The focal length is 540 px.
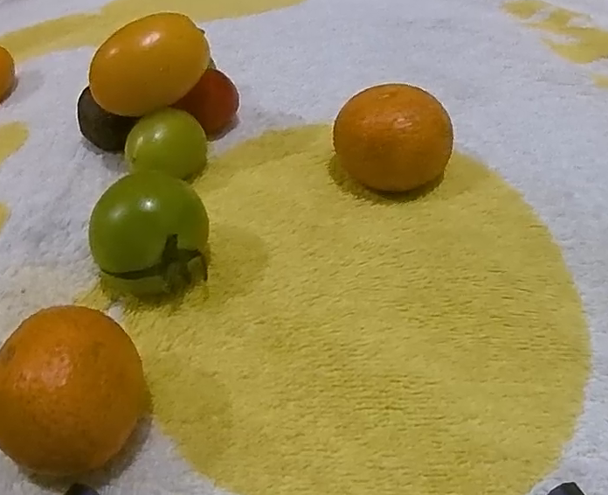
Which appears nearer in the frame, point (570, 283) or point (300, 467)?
point (300, 467)

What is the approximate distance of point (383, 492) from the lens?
10.7 cm

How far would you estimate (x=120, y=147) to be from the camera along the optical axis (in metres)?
0.207

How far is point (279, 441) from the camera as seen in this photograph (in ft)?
0.385

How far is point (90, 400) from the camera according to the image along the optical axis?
101 mm

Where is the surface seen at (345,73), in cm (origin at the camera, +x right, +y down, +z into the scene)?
(1.9, -8.4, 24.9)

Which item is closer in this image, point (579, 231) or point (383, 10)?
point (579, 231)

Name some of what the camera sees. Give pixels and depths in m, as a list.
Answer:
- orange [65, 390]: 0.099 m
- towel-covered counter [369, 338]: 0.138 m

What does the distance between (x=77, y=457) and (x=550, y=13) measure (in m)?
0.338

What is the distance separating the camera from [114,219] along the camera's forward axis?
13.8 cm

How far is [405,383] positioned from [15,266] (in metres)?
0.133

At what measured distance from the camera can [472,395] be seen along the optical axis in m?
0.122

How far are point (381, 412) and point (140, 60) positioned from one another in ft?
0.451

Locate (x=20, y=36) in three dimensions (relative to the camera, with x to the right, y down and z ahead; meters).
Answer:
(-0.197, -0.157, 0.321)

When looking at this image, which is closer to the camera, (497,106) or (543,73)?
(497,106)

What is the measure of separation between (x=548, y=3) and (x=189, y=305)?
29.7 centimetres

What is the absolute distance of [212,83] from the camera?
20.3 cm

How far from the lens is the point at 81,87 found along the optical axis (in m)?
0.259
